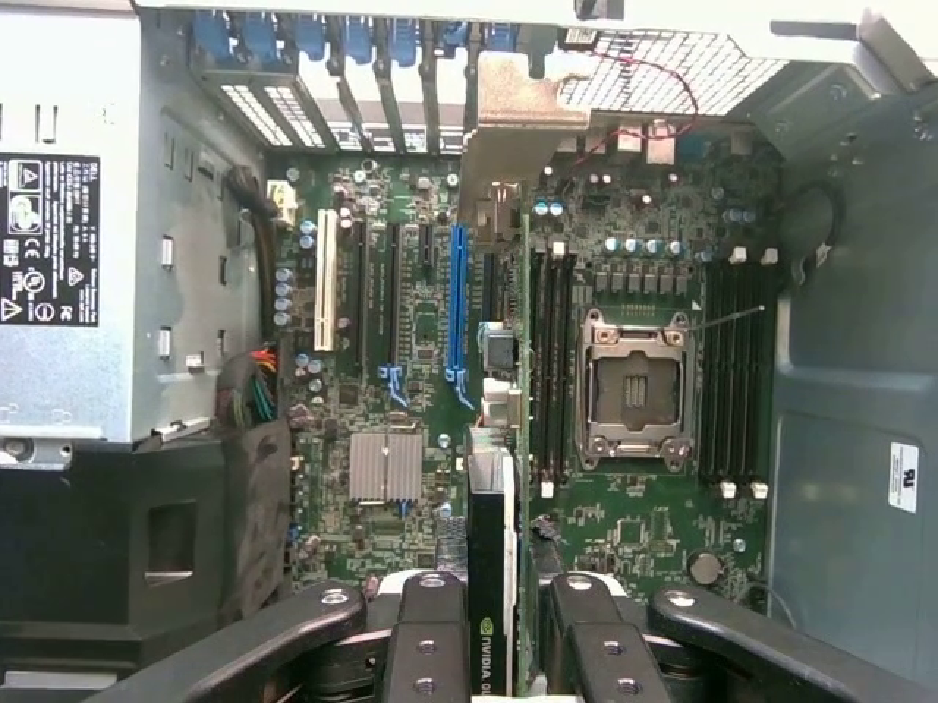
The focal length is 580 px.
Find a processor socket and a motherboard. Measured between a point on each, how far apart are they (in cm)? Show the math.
Processor socket: at (633, 369), depth ≈ 36.8 cm
Motherboard: at (620, 318), depth ≈ 36.9 cm
Offset across the image ≈ 3.4 cm
Depth offset = 36.9 - 36.8 = 0.1 cm
Straight-line distance = sqrt(offset across the image^2 + depth offset^2) = sqrt(3.4^2 + 0.1^2) = 3.4 cm
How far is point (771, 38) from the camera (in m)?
0.23
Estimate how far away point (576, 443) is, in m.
0.37
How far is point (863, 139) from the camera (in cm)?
28.1
